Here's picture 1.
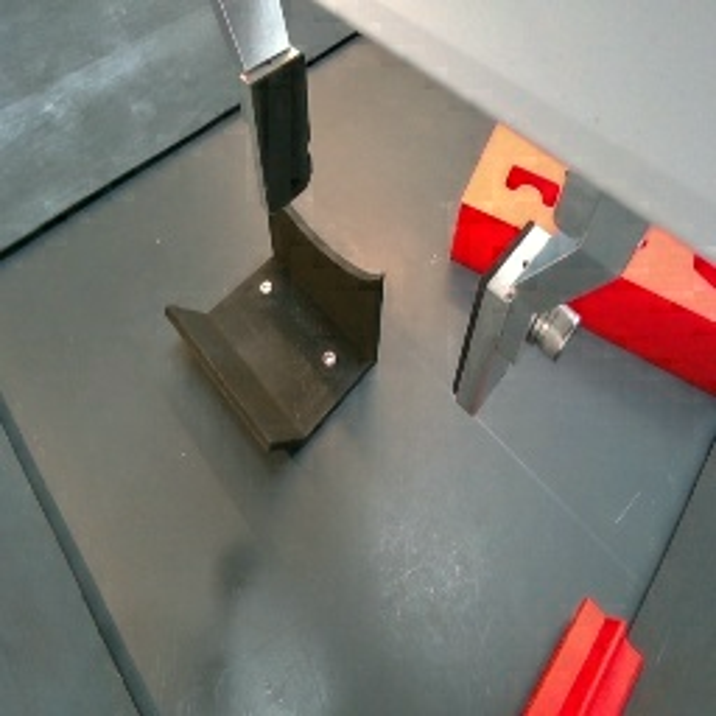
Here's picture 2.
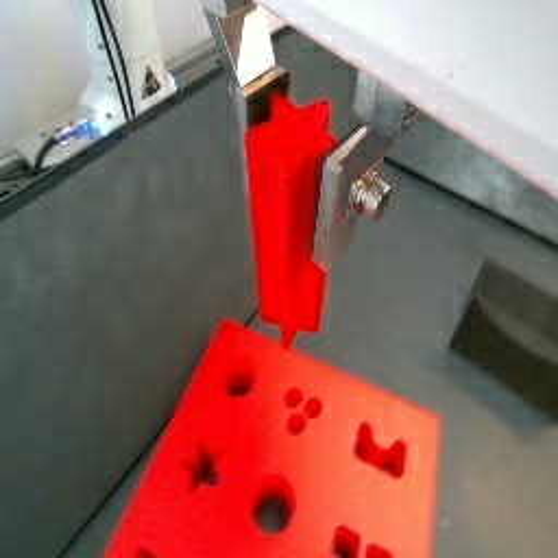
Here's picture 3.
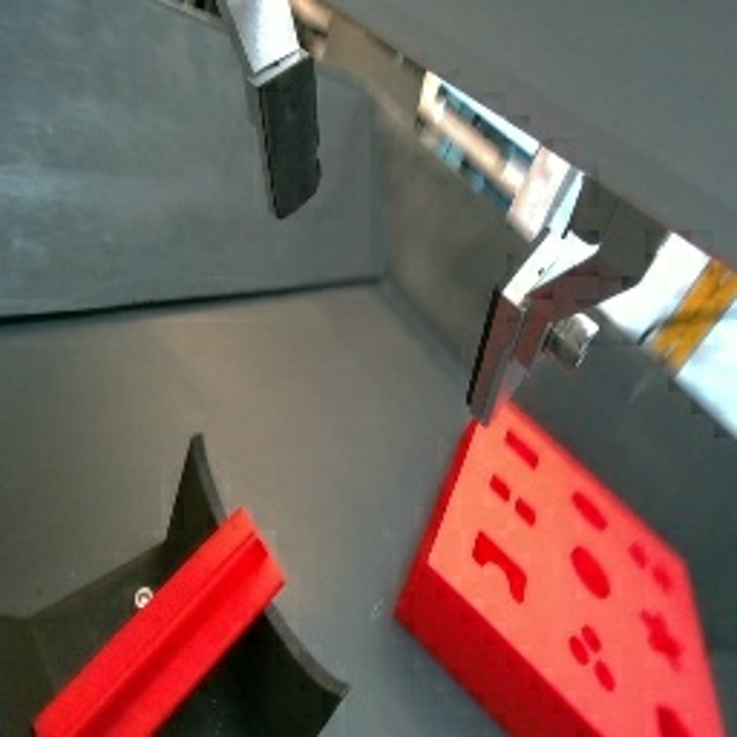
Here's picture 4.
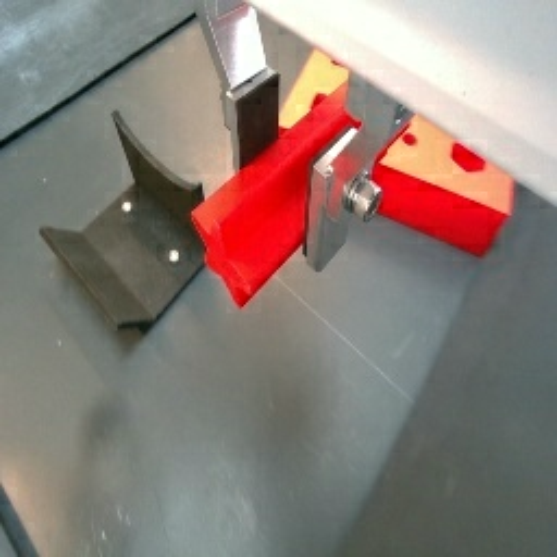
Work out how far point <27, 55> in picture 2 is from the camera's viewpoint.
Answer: 67.3 cm
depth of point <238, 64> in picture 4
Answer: 12.5 cm
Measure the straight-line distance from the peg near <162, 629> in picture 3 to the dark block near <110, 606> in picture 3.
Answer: 6.6 cm
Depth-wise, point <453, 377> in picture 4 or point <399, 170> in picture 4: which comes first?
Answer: point <453, 377> in picture 4
